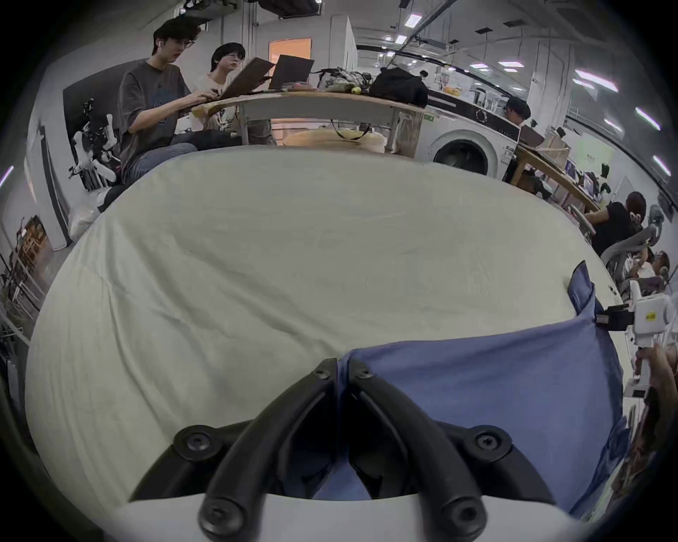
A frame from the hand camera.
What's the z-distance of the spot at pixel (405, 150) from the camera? 918 mm
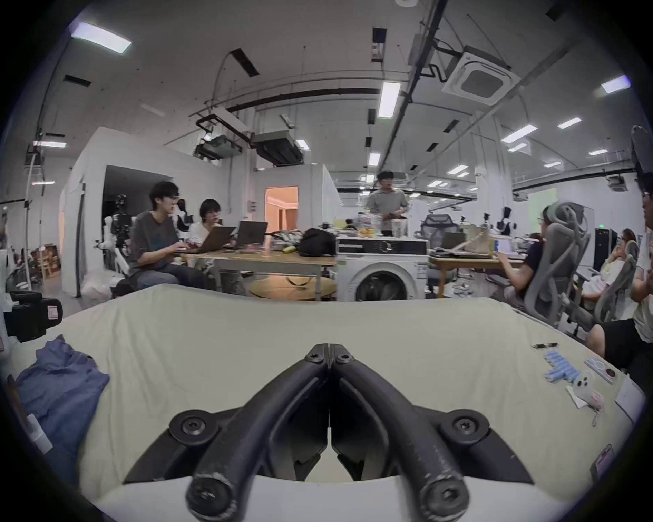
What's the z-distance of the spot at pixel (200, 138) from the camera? 4331 mm
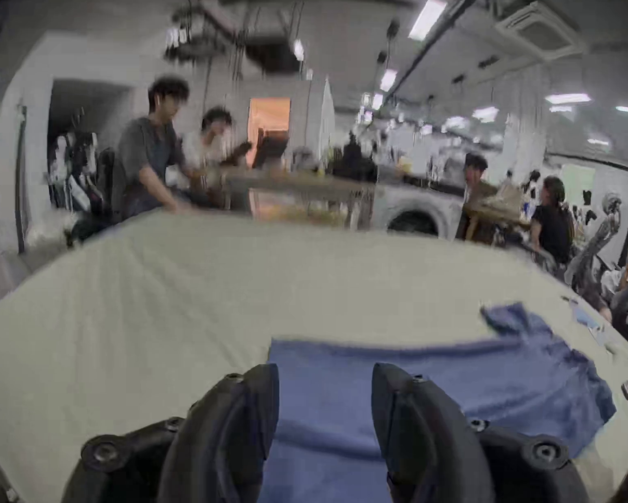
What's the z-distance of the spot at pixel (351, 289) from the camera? 496 mm
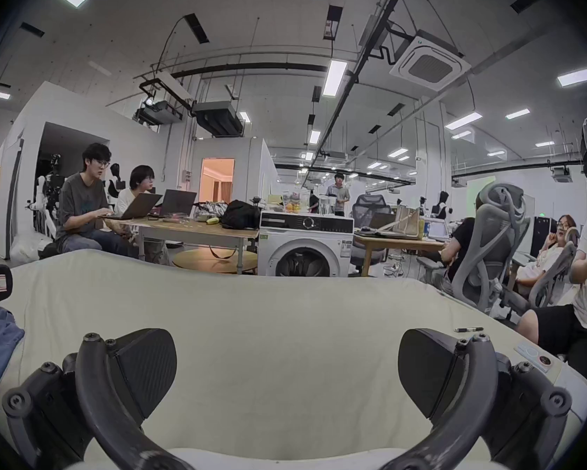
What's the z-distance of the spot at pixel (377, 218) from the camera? 1583 mm
